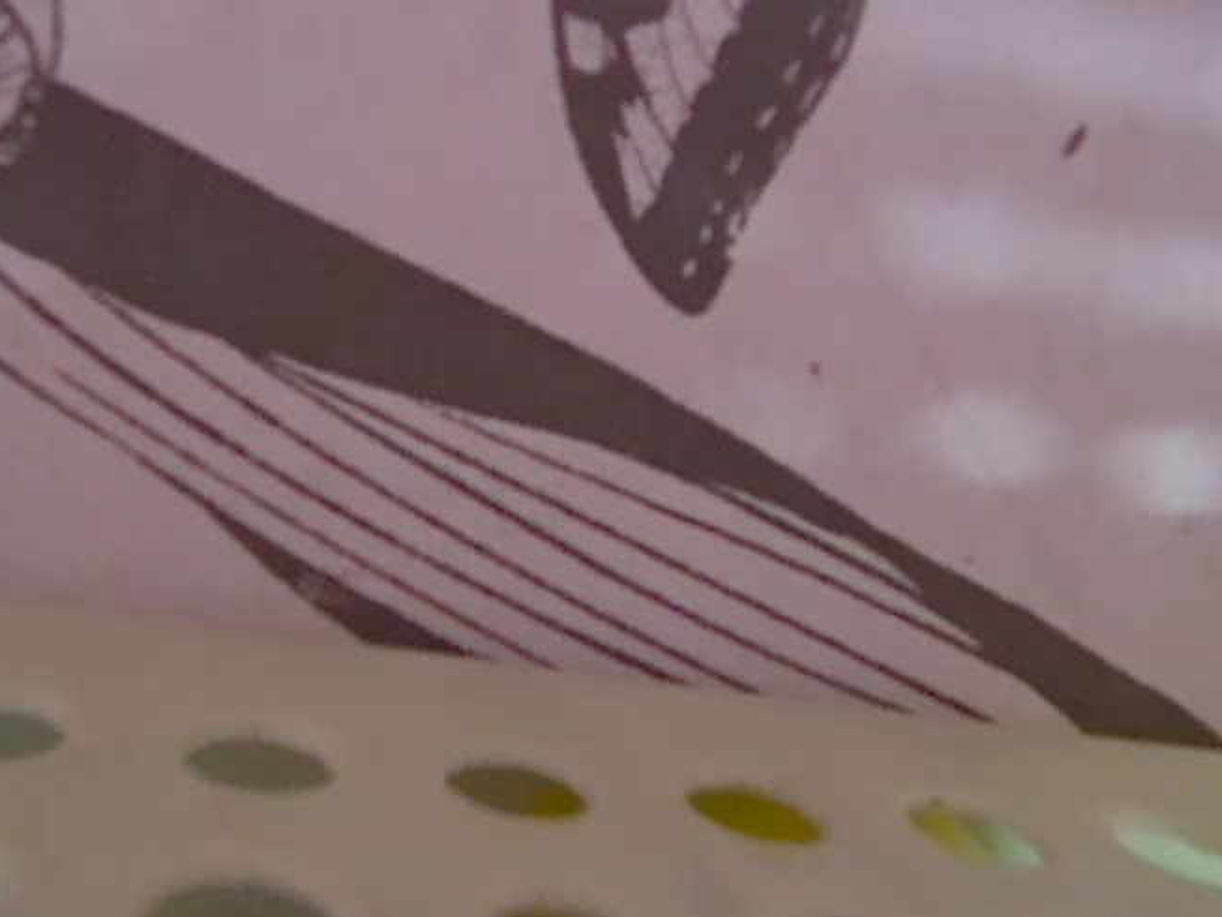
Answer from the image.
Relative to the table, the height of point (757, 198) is 0.0 centimeters.
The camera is 9.0 centimeters above the table.
